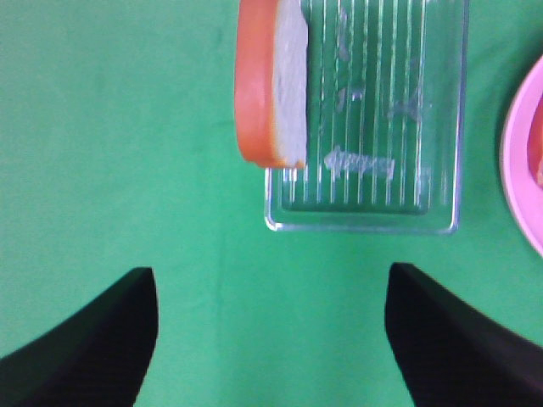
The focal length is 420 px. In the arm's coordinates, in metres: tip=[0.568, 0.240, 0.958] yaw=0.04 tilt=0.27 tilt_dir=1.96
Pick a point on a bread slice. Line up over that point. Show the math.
Bread slice: pixel (272, 27)
Where the gripper would land: (289, 193)
Offset right in the picture ≈ -0.008 m
Offset up in the picture ≈ 0.100 m
Picture right, in the arm's axes = (cos(yaw), sin(yaw)) = (cos(0.04), sin(0.04)) = (0.999, 0.040)
Picture up, in the arm's axes = (-sin(yaw), cos(yaw)) = (-0.040, 0.999)
Move = offset right × picture right + offset up × picture up = -0.008 × (0.999, 0.040) + 0.100 × (-0.040, 0.999) = (-0.012, 0.100) m
New position = tip + move = (0.568, 0.240) + (-0.012, 0.100) = (0.556, 0.340) m
Length of the move = √((-0.012)² + 0.100²) = 0.101 m
Lined up before the move (within 0.02 m)? 0.101 ≥ 0.02, so no
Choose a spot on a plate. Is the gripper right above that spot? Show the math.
Plate: pixel (523, 192)
Where the gripper would land: (289, 193)
Offset right in the picture ≈ 0.172 m
Offset up in the picture ≈ 0.008 m
Picture right, in the arm's axes = (cos(yaw), sin(yaw)) = (cos(0.04), sin(0.04)) = (0.999, 0.040)
Picture up, in the arm's axes = (-sin(yaw), cos(yaw)) = (-0.040, 0.999)
Move = offset right × picture right + offset up × picture up = 0.172 × (0.999, 0.040) + 0.008 × (-0.040, 0.999) = (0.172, 0.015) m
New position = tip + move = (0.568, 0.240) + (0.172, 0.015) = (0.740, 0.255) m
Length of the move = √(0.172² + 0.015²) = 0.173 m
Lined up (within 0.02 m)? 0.173 ≥ 0.02, so no
